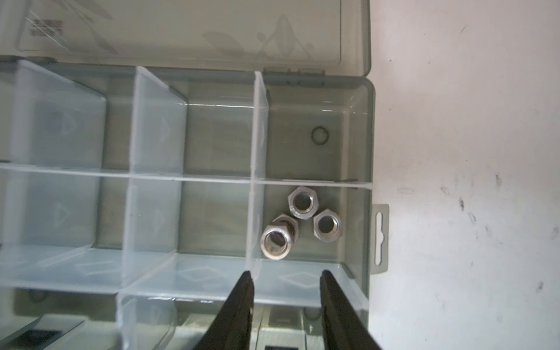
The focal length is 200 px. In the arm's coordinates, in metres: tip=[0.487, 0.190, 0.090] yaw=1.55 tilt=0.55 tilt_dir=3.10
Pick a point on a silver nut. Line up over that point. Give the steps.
Silver nut: pixel (304, 197)
Spot straight below the gripper: (282, 252)
Offset right in the picture ≈ 0.017 m
Offset up in the picture ≈ 0.038 m
Picture right, in the arm's axes = (cos(yaw), sin(yaw)) = (cos(1.55), sin(1.55)) = (0.021, 1.000)
Picture up, in the arm's axes = (-sin(yaw), cos(yaw)) = (-1.000, 0.021)
Move = offset right × picture right + offset up × picture up = 0.017 × (0.021, 1.000) + 0.038 × (-1.000, 0.021) = (-0.038, 0.018) m
Goal = tip + move = (0.487, 0.190) + (-0.038, 0.018) = (0.449, 0.208) m
Length of the move = √((-0.038)² + 0.018²) = 0.042 m
Lined up already (within 0.02 m)? 0.042 ≥ 0.02, so no
